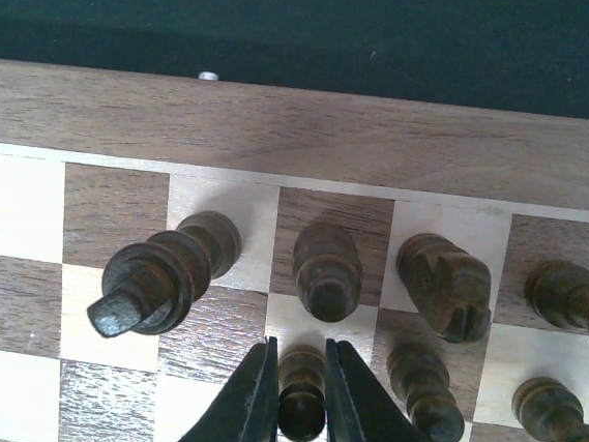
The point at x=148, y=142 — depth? 11.0 centimetres
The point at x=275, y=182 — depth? 10.9 centimetres
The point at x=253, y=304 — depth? 11.4 centimetres
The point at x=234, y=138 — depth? 10.8 centimetres
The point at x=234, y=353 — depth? 11.6 centimetres
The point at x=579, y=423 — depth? 9.6 centimetres
